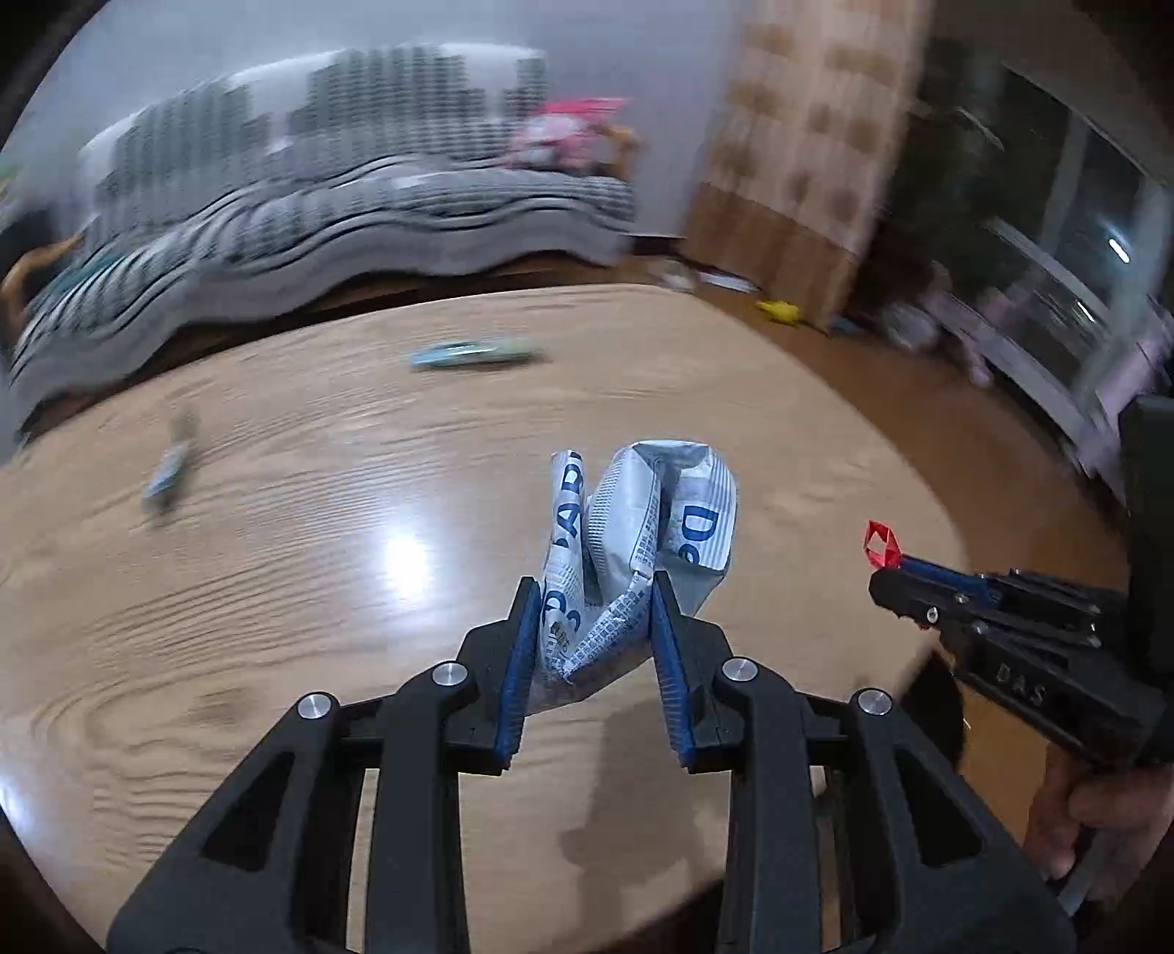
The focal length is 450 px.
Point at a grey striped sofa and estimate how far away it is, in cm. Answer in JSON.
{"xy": [330, 199], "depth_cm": 69.4}
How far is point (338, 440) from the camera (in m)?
0.28
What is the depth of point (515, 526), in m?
0.26
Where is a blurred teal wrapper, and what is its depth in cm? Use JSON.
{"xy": [473, 353], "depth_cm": 37.4}
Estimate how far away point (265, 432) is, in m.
0.28
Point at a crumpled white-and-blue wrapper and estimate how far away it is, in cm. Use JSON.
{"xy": [639, 528], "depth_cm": 12.2}
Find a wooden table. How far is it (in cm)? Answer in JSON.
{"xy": [330, 587], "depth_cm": 20.9}
